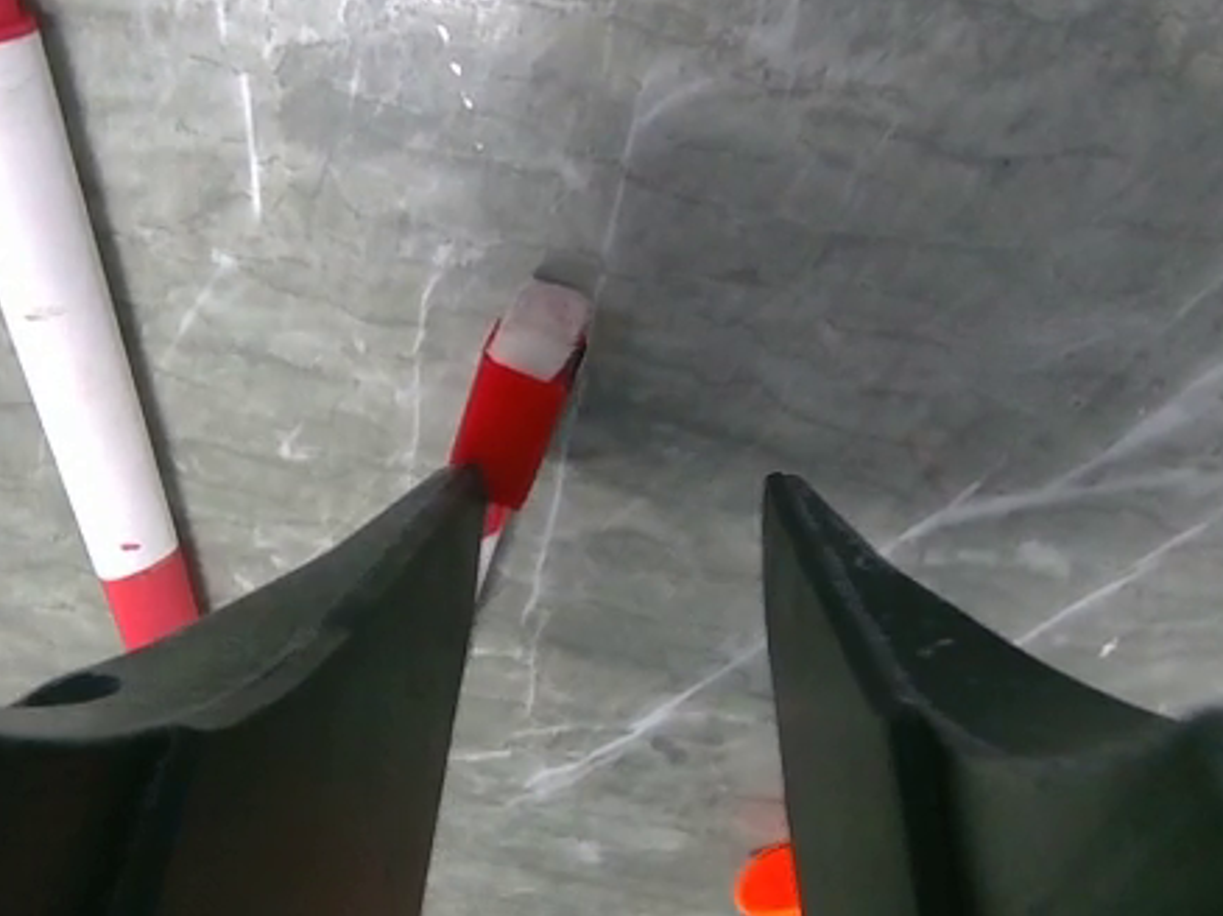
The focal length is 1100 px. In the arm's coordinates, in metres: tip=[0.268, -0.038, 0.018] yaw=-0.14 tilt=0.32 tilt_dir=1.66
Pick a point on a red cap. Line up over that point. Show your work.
Red cap: at (520, 409)
Spot straight below the gripper: (630, 439)
Gap right in the picture ≈ -0.013 m
Gap up in the picture ≈ 0.013 m
Picture right, in the arm's axes = (cos(yaw), sin(yaw)) = (cos(-0.14), sin(-0.14)) = (0.990, -0.140)
Picture up, in the arm's axes = (-sin(yaw), cos(yaw)) = (0.140, 0.990)
Move = gap right × picture right + gap up × picture up = -0.013 × (0.990, -0.140) + 0.013 × (0.140, 0.990) = (-0.011, 0.015) m
Target = tip + move = (0.268, -0.038) + (-0.011, 0.015) = (0.257, -0.023) m
Distance to move = √((-0.011)² + 0.015²) = 0.019 m
Lined up before the move (within 0.02 m)? 0.019 < 0.02, so yes
